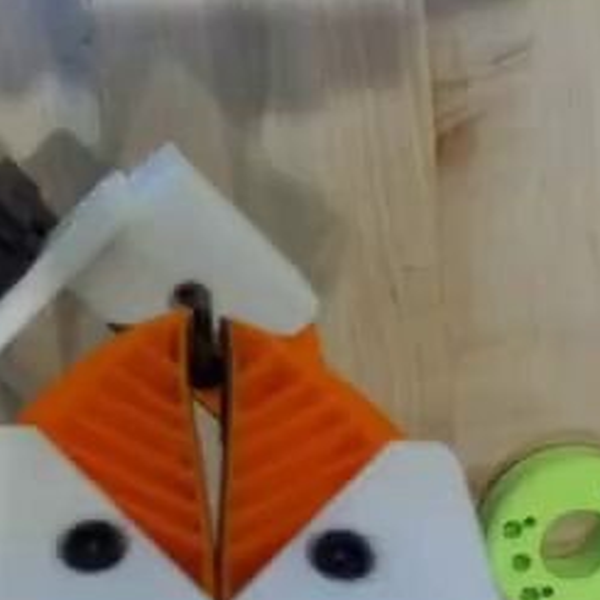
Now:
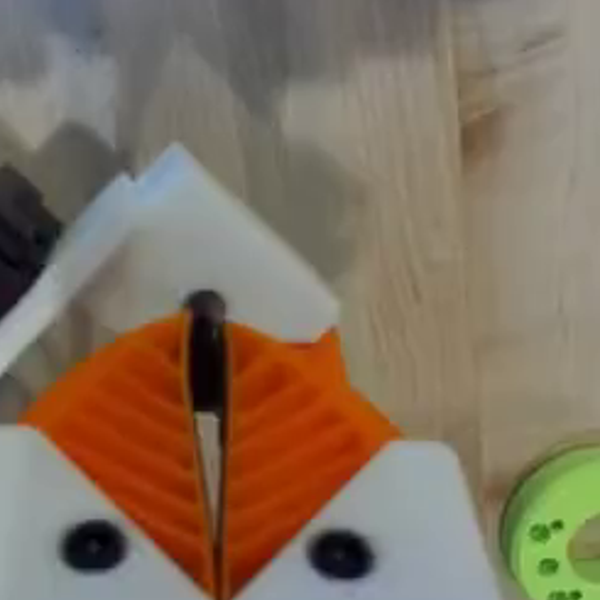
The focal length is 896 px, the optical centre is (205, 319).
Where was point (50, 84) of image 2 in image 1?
[42, 92]
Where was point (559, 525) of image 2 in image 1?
[531, 521]
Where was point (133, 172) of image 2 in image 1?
[125, 170]
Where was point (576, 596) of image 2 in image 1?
[548, 591]
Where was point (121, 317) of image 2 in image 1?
[112, 305]
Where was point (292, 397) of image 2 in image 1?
on the gripper
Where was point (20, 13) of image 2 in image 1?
[14, 21]
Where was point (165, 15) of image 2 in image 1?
[153, 25]
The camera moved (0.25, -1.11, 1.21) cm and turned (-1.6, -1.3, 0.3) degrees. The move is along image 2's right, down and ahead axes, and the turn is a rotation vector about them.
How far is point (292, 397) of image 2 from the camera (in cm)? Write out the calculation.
In image 1: it moves with the camera, so can't triangulate
Depth by eye ≈ 15.9 cm
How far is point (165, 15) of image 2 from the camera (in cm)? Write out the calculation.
In image 1: (153, 25)
Lens distortion: small
Corrected for the turn = (153, 25) rotated by (1.6, 1.3, -0.3) degrees = (171, -2)
Disparity in y = -2 - 15 = -17 px
Pixels from centre = -2 - 319 = -321 px
Depth = (focal length * move down - pixels from centre * move ahead) / disparity = (896 * (-1.11) - (-321) * 1.21) / (-17) = (-994.56 - (-388.41)) / (-17) = -606.15 / (-17) = 35.7 cm
